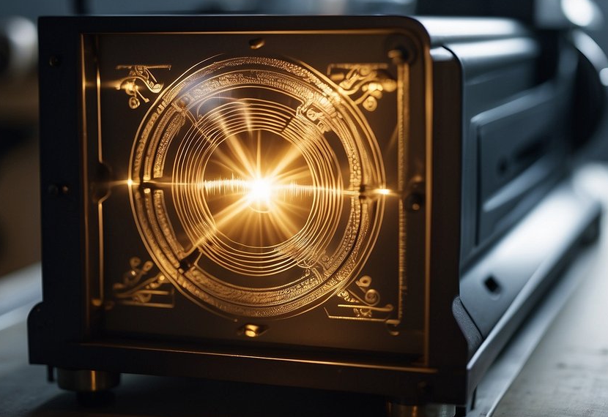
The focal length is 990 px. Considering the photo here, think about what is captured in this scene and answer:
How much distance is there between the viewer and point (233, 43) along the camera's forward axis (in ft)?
2.14

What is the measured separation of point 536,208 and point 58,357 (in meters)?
0.59

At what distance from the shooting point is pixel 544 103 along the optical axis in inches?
43.2

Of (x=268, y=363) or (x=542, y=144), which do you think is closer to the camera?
(x=268, y=363)

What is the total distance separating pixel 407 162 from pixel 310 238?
85mm

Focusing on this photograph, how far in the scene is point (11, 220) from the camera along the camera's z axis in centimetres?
208

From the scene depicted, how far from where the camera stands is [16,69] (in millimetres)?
2017

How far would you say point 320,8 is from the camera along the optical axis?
2.29m

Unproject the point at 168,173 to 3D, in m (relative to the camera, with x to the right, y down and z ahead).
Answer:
(-0.09, -0.02, 0.68)

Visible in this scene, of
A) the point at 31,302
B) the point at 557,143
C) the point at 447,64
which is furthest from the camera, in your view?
the point at 557,143

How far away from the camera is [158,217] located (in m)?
0.68

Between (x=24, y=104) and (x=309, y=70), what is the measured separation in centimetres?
165

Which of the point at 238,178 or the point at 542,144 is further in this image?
the point at 542,144

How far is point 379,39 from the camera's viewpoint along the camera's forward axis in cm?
63

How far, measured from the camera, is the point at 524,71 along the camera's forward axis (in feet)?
3.40

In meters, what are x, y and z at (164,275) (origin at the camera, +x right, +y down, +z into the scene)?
(-0.10, 0.05, 0.69)

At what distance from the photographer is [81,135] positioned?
68cm

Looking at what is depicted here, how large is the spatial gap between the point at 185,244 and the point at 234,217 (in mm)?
41

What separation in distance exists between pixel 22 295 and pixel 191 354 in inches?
16.4

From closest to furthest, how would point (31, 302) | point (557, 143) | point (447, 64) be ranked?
point (447, 64) < point (31, 302) < point (557, 143)

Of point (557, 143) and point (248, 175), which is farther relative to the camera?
point (557, 143)

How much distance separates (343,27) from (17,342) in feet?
1.44

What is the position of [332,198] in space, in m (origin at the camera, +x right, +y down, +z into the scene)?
(0.02, -0.01, 0.65)
